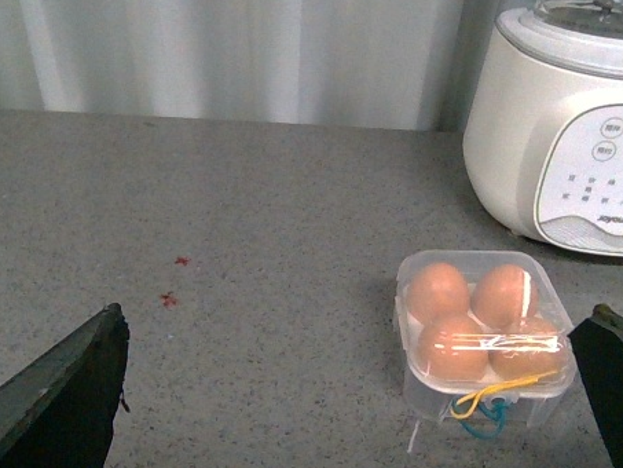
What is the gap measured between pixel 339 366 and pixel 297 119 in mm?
404

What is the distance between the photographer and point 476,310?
0.366m

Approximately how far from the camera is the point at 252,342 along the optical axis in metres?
0.384

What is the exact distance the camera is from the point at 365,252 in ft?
1.567

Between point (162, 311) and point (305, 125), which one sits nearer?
point (162, 311)

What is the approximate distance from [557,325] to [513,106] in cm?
20.2

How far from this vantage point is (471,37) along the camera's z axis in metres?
0.644

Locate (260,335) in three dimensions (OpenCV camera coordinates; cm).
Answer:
(-3.6, 7.1, 38.9)

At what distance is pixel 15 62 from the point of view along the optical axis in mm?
653

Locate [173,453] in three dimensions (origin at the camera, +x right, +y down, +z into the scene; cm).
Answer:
(-7.7, 12.3, 31.1)

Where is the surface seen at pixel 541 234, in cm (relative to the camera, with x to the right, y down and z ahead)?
(19.3, 0.0, 46.5)

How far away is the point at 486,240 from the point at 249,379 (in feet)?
0.867

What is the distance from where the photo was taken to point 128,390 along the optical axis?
0.344m

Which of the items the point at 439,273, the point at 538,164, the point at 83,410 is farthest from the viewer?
the point at 538,164

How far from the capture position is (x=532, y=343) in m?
0.314

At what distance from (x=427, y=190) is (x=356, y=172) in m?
0.079

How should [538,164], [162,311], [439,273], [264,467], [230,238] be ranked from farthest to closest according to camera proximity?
[230,238] > [538,164] > [162,311] > [439,273] > [264,467]

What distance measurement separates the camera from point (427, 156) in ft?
2.138

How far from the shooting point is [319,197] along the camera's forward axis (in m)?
0.552

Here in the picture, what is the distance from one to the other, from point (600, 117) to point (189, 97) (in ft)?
1.532

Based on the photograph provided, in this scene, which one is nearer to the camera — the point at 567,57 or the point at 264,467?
the point at 264,467

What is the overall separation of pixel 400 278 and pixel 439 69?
37.9 cm
